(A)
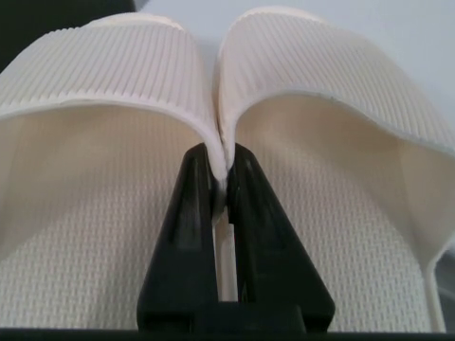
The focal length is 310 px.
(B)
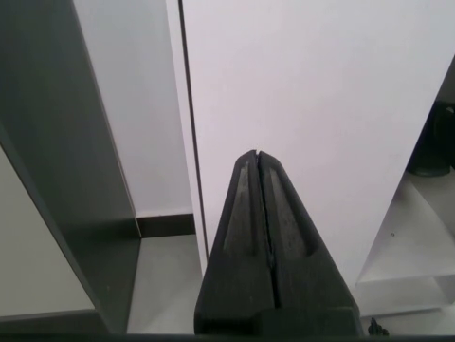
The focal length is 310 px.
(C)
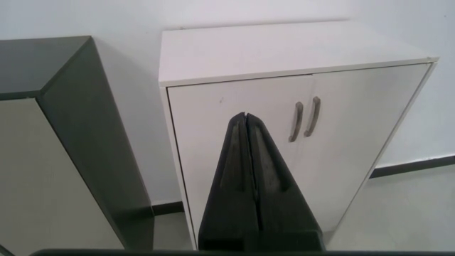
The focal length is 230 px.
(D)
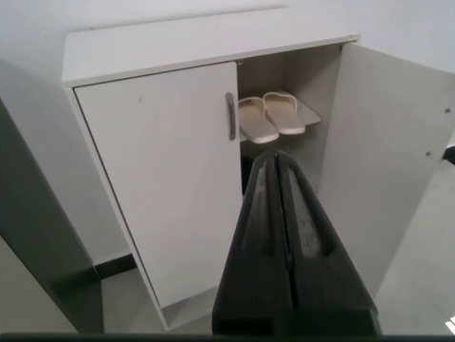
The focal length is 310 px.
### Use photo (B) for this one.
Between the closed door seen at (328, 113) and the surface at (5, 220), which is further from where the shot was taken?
the surface at (5, 220)

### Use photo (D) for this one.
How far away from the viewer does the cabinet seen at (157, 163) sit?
around 55 centimetres

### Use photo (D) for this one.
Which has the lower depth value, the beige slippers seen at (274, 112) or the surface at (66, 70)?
the surface at (66, 70)

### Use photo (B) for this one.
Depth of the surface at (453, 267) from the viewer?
around 55 centimetres

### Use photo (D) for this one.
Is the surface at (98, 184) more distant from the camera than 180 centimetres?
nope

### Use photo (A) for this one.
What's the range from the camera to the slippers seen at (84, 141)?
around 19 centimetres

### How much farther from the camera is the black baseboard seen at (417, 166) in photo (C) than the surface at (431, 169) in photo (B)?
75 centimetres

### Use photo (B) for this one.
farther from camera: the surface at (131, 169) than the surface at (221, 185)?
yep

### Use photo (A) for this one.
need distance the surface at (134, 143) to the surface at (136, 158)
around 1 centimetre

